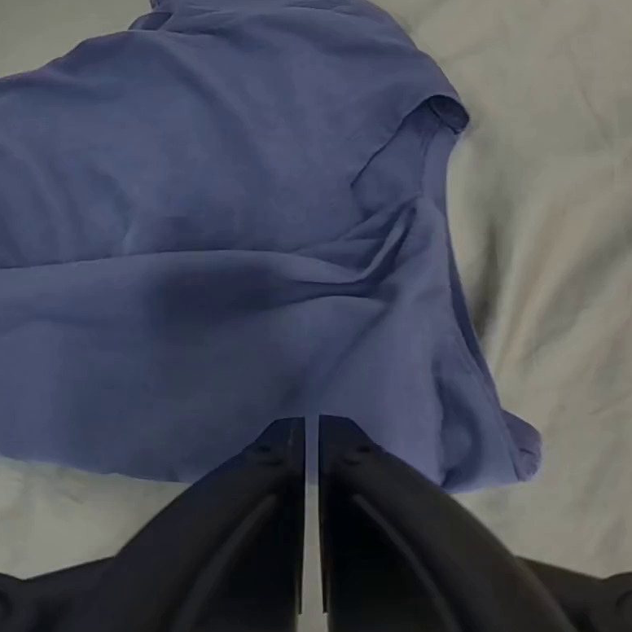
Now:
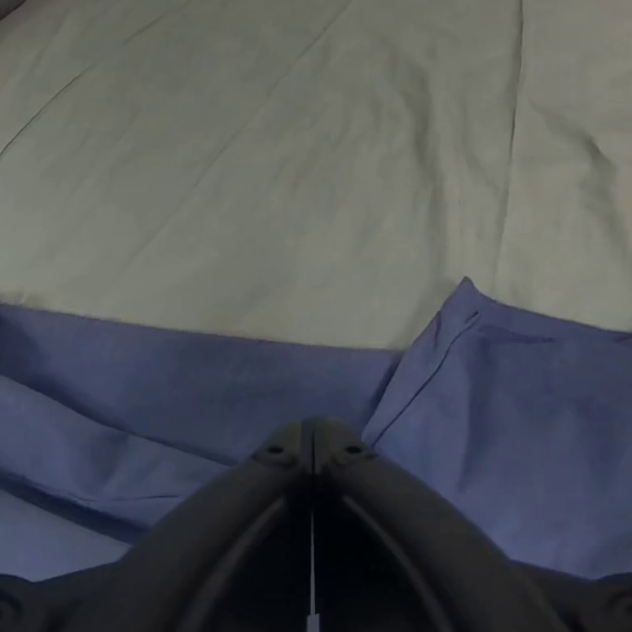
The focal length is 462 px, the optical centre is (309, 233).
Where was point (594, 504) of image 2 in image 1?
hidden
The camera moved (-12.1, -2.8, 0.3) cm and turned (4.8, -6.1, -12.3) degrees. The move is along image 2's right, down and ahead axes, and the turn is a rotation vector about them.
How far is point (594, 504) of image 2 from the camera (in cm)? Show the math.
Match in image 1: hidden, so can't triangulate
Depth by eye ~ 14.4 cm
